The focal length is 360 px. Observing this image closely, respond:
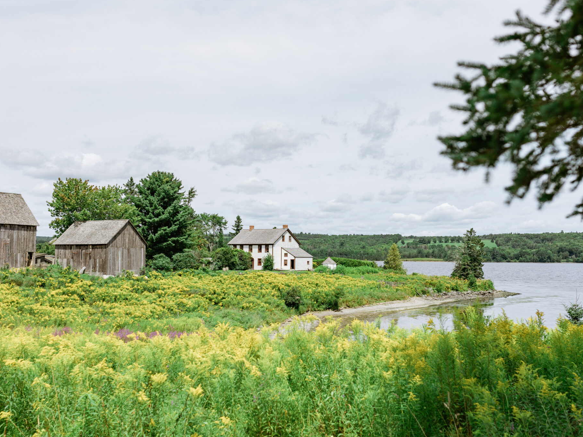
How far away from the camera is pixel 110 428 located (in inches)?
118

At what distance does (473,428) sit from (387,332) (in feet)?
8.21

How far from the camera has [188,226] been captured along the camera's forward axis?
131 feet

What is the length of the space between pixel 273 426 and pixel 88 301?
1578cm

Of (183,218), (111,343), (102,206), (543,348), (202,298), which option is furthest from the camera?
(102,206)

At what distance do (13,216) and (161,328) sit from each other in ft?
89.1

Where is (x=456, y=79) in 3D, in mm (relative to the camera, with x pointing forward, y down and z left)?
(1996, -783, -934)

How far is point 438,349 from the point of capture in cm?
316

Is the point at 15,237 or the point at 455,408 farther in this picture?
the point at 15,237

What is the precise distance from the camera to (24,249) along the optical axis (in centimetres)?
3099

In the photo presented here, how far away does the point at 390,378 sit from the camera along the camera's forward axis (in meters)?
3.35

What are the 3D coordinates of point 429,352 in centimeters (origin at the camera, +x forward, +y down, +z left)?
(339, 128, -133)

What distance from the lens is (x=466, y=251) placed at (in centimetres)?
3932

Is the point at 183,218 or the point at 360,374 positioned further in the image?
the point at 183,218

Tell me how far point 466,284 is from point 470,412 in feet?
121

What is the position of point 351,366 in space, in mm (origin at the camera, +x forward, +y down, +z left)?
(4050, 1678, -680)

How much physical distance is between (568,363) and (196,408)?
3486 millimetres

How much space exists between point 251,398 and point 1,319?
37.8 feet

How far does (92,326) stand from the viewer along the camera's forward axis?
11586mm

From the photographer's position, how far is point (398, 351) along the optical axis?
4.04 metres

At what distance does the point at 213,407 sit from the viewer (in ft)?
11.1

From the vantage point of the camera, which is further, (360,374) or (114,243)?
(114,243)

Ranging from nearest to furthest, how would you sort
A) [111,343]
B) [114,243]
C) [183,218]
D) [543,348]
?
1. [543,348]
2. [111,343]
3. [114,243]
4. [183,218]
